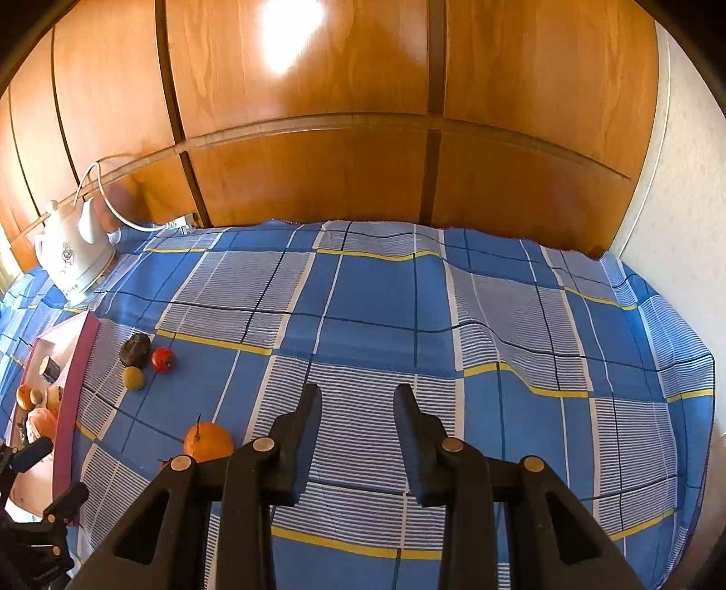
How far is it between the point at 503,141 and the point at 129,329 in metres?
0.56

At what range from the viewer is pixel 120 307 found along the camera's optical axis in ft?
0.98

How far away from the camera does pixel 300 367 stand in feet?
0.81

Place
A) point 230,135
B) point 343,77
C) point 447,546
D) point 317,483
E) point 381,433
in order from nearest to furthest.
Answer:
point 447,546
point 317,483
point 381,433
point 343,77
point 230,135

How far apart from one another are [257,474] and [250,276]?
0.30 m

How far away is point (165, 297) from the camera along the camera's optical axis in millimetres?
314

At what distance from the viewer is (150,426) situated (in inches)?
7.93

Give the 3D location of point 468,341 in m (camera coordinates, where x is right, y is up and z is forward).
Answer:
(0.102, -0.022, 0.242)

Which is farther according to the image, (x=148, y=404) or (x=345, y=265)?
(x=345, y=265)

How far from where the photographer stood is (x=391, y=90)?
10.34 inches

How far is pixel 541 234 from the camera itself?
379 mm

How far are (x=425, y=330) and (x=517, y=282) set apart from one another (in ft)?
0.51

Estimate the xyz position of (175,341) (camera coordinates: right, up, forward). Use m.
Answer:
(-0.207, -0.028, 0.268)

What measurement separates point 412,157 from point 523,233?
0.718 feet

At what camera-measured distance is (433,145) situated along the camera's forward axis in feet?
1.03

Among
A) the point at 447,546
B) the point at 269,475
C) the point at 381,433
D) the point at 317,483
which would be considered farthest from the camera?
the point at 381,433

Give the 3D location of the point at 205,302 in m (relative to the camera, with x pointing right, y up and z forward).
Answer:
(-0.185, 0.017, 0.305)

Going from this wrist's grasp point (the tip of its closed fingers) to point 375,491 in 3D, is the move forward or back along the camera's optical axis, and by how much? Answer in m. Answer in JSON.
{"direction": "forward", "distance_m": 0.046}

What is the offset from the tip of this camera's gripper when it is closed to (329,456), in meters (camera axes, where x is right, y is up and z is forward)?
(-0.022, -0.070, 0.065)

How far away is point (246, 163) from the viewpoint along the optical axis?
0.35 meters

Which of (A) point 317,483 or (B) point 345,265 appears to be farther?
(B) point 345,265

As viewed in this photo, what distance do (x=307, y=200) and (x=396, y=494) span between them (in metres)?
0.40

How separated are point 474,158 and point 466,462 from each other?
1.253 ft

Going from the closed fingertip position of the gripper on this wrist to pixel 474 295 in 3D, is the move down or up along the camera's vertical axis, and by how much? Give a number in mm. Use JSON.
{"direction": "up", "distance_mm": 61}

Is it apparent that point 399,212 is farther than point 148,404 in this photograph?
Yes

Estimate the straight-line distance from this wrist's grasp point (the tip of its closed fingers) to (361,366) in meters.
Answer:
0.12

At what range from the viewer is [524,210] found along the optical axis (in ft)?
1.17
